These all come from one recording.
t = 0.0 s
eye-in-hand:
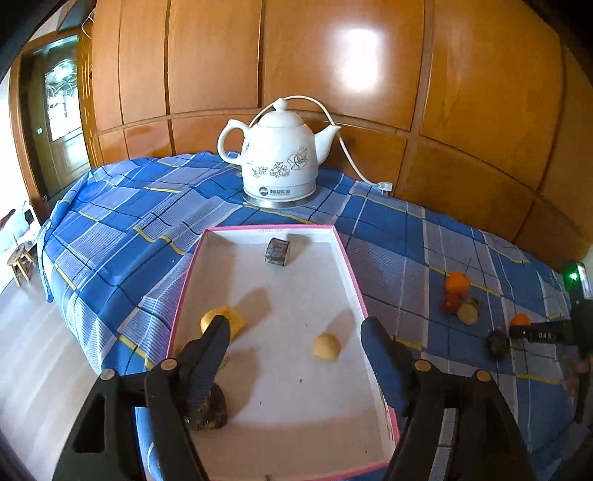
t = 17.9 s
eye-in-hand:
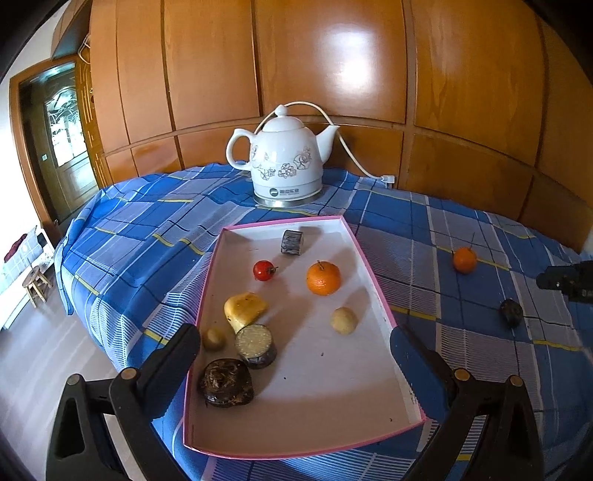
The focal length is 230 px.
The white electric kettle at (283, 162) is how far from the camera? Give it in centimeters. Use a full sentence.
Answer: Measured from the camera, the white electric kettle at (283, 162) is 39.0 cm away.
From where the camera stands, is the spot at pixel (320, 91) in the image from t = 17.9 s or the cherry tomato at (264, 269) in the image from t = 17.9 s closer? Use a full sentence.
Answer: In the depth comparison of the spot at pixel (320, 91) in the image from t = 17.9 s and the cherry tomato at (264, 269) in the image from t = 17.9 s, the closer one is the cherry tomato at (264, 269) in the image from t = 17.9 s.
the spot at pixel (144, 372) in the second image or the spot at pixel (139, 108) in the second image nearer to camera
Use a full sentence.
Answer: Of the spot at pixel (144, 372) in the second image and the spot at pixel (139, 108) in the second image, the camera is closer to the spot at pixel (144, 372) in the second image.
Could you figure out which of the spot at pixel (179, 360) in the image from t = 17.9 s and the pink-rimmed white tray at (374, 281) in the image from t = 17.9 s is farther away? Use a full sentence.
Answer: From the camera's viewpoint, the farther of the spot at pixel (179, 360) in the image from t = 17.9 s and the pink-rimmed white tray at (374, 281) in the image from t = 17.9 s is the pink-rimmed white tray at (374, 281) in the image from t = 17.9 s.
